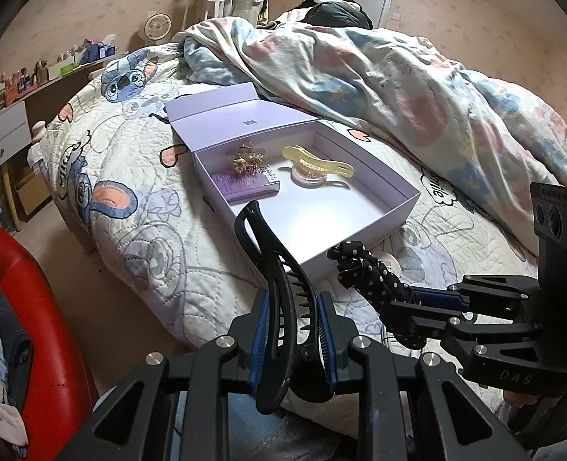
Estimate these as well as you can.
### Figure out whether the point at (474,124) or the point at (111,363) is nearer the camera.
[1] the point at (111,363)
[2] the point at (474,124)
[2]

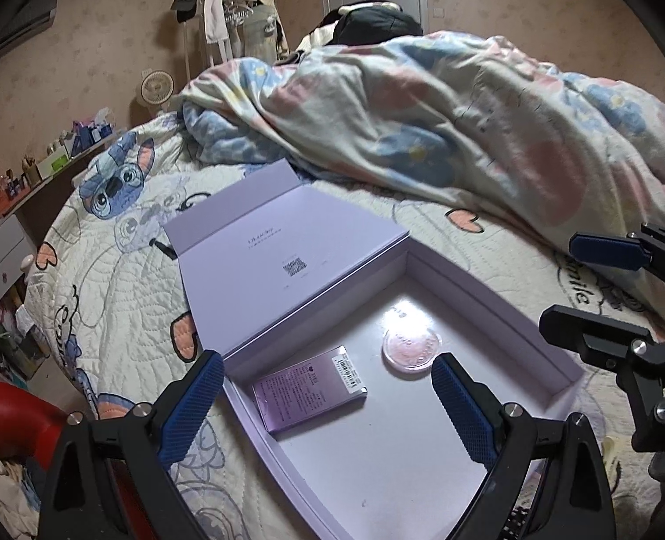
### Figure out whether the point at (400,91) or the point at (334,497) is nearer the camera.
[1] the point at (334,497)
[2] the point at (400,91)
[1]

